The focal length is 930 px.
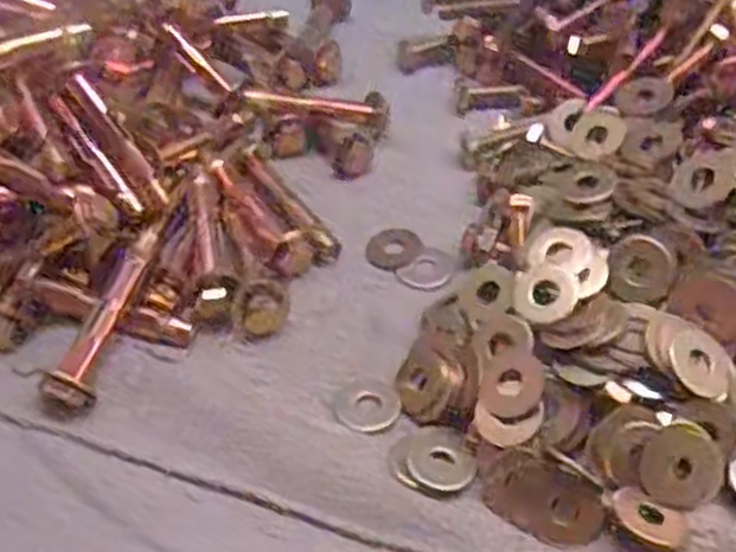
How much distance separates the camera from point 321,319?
32.9 cm

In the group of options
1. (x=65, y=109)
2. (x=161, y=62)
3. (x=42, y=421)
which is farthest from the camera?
(x=161, y=62)

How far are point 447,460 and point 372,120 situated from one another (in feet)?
0.54

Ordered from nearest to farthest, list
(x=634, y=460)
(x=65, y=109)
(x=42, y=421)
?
(x=634, y=460) → (x=42, y=421) → (x=65, y=109)

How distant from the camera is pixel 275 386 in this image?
0.31 m

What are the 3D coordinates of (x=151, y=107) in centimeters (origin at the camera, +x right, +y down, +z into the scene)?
(-8.6, -6.7, 36.9)

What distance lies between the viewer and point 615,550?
0.26 meters

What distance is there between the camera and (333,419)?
30.0 centimetres

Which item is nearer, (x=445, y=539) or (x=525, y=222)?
(x=445, y=539)

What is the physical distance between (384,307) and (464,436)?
0.06m

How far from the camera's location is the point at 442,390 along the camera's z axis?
0.29m

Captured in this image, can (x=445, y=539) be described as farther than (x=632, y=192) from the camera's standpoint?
No

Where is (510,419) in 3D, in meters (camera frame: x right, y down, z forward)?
(0.043, 0.044, 0.281)

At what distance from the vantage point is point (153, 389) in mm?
305

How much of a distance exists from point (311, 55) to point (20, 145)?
0.458 ft

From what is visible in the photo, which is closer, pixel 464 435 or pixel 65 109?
pixel 464 435

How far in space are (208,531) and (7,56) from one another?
17.9 cm

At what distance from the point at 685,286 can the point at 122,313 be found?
0.599 feet

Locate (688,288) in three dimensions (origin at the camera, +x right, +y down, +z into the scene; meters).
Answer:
(0.099, 0.004, 0.283)

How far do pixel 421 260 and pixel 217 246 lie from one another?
0.07 m

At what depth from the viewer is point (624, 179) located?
1.035ft

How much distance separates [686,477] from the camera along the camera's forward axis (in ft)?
0.88

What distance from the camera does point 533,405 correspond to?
0.28 m
